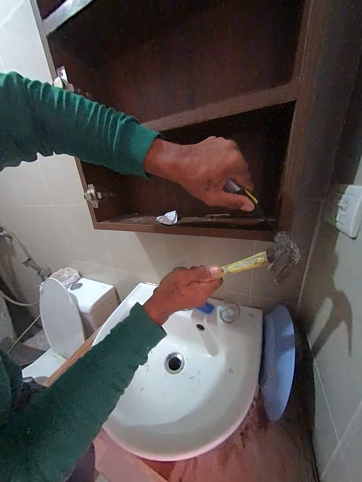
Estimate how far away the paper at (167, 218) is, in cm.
41.1
